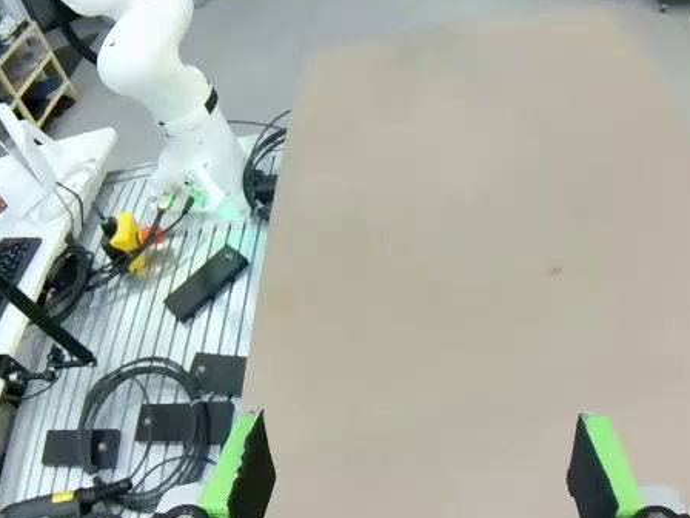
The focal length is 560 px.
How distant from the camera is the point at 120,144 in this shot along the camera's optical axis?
108.27 inches

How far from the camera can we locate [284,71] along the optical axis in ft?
8.861

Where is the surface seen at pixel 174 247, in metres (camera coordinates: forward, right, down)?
(0.998, -0.313, -0.022)

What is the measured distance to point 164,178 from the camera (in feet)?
3.288

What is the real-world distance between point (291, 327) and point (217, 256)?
340 mm

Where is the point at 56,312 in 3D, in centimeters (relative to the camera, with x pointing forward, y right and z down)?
(94.4, -53.9, 9.6)

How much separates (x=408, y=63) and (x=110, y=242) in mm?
610

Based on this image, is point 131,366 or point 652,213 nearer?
point 652,213

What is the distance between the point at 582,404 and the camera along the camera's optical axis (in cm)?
49.2

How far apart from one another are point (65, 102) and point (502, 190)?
3464 millimetres

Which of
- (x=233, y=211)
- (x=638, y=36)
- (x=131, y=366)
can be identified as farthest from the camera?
(x=638, y=36)

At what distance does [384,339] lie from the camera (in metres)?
0.598

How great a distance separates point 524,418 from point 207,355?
493 mm

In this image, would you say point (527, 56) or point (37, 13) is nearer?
point (527, 56)

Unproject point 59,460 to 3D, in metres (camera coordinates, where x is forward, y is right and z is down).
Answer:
(0.756, -0.451, 0.308)

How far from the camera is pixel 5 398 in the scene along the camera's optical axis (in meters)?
0.850

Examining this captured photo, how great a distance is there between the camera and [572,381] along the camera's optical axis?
510 millimetres

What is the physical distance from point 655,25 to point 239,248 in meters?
2.459

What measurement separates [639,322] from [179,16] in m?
0.760

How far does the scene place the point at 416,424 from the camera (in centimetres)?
52.9

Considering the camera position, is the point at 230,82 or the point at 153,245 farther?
the point at 230,82

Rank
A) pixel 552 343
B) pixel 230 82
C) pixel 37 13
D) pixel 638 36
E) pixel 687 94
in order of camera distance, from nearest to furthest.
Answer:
pixel 552 343
pixel 687 94
pixel 638 36
pixel 230 82
pixel 37 13

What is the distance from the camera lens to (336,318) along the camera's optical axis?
0.632m
